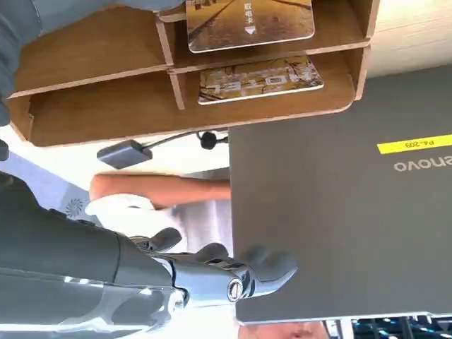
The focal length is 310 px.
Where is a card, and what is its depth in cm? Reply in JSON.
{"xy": [229, 24], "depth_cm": 14.6}
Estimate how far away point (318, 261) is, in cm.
23.6
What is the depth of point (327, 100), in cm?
17.4
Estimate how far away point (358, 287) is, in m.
0.219
